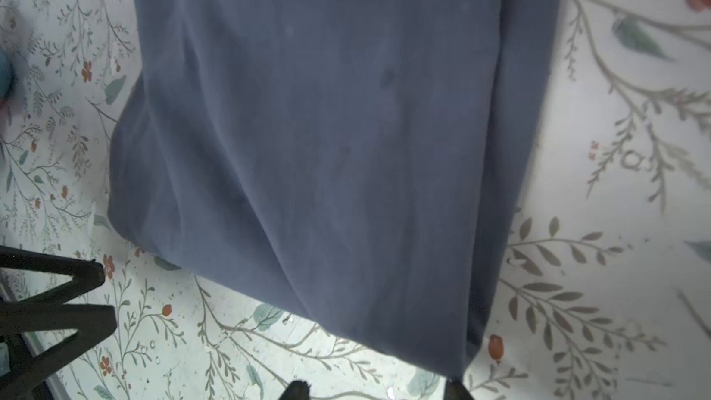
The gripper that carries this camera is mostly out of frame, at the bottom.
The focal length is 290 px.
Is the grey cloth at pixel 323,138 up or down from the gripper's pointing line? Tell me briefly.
It's up.
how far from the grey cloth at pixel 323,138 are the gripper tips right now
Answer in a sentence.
The separation between the fingertips and the grey cloth at pixel 323,138 measures 96 millimeters.
